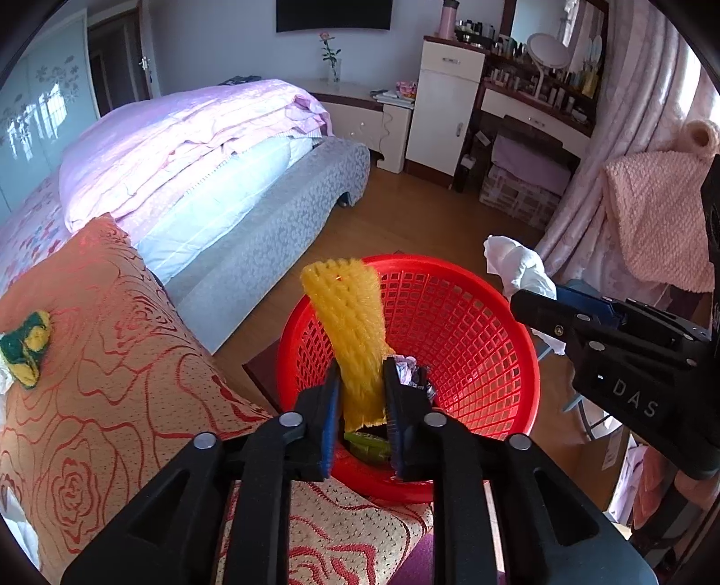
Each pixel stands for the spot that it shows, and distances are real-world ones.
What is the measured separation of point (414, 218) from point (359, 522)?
3.938 ft

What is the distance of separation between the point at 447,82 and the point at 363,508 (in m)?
1.391

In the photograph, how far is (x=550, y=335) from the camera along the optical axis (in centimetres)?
11.2

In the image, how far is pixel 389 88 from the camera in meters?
1.383

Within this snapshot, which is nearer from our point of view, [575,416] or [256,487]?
[256,487]

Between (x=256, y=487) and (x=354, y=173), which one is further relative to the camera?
(x=354, y=173)

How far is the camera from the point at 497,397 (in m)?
0.221

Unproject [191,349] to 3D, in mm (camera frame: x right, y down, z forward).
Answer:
(-109, 36, 154)

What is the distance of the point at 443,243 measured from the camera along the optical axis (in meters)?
1.094

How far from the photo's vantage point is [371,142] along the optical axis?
1.374 meters

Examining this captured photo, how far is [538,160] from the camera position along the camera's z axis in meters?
1.059

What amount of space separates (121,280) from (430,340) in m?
0.322

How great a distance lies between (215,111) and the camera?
0.537 m

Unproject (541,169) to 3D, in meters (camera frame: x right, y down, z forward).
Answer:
(0.903, -0.617, 1.072)

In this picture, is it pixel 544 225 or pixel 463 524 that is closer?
pixel 463 524

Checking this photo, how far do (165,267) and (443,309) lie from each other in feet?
2.084

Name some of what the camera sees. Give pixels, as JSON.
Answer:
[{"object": "yellow foam net", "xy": [351, 324]}]

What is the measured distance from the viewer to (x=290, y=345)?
7.61 inches
